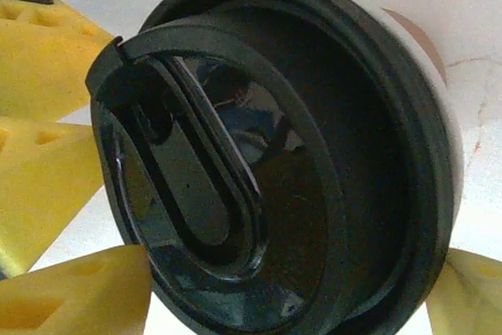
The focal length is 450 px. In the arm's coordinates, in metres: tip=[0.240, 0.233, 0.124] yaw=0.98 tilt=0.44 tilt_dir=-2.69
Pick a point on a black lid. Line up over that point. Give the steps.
Black lid: at (284, 165)
Where the gripper would land: (288, 268)
Gap right in the image ≈ 0.000 m
Gap up in the image ≈ 0.024 m
Image right, in the arm's axes = (cos(yaw), sin(yaw)) = (cos(0.98), sin(0.98)) = (0.557, 0.830)
Image up, in the arm's axes = (-sin(yaw), cos(yaw)) = (-0.830, 0.557)
Move = gap right × image right + gap up × image up = 0.000 × (0.557, 0.830) + 0.024 × (-0.830, 0.557) = (-0.020, 0.013) m
Target = tip + move = (0.240, 0.233) + (-0.020, 0.013) = (0.220, 0.246) m
Distance to move = √((-0.020)² + 0.013²) = 0.024 m
Lined up before moving (within 0.02 m)? 0.024 ≥ 0.02, so no
